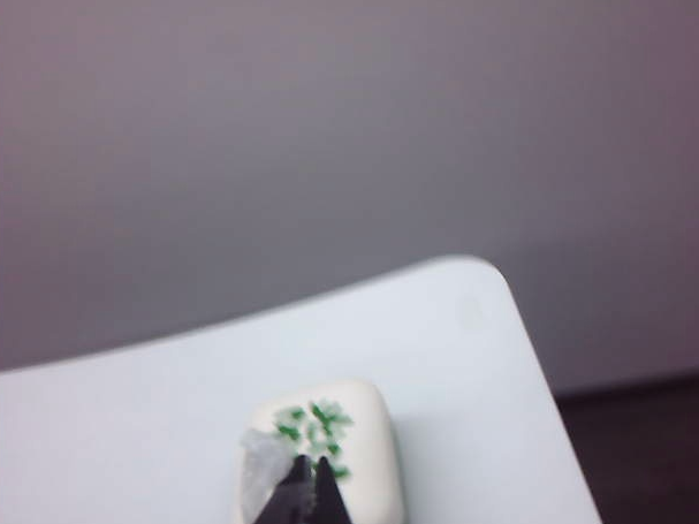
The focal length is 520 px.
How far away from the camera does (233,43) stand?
65.6cm

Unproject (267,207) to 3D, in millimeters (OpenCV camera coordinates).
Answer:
(-124, -82, 798)

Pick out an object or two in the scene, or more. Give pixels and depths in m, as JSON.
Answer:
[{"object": "mahjong", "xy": [359, 450], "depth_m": 0.273}]

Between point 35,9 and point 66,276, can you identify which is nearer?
point 35,9

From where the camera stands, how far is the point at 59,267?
0.883 meters

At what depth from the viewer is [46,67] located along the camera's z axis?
0.685 meters

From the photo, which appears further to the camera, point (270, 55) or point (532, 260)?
point (532, 260)

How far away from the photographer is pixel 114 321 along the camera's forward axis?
0.953m

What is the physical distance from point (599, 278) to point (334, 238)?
0.447 metres

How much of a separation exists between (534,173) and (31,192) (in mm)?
743

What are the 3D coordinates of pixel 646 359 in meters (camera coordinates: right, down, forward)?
(0.570, 0.188, 0.998)

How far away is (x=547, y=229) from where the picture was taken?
0.808 meters

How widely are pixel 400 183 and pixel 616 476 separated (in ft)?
2.361

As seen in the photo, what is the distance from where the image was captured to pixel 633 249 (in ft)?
2.724

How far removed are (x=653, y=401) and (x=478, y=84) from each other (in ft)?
2.686

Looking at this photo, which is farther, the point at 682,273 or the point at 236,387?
the point at 682,273

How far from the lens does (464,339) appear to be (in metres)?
0.401

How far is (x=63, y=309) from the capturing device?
940 millimetres
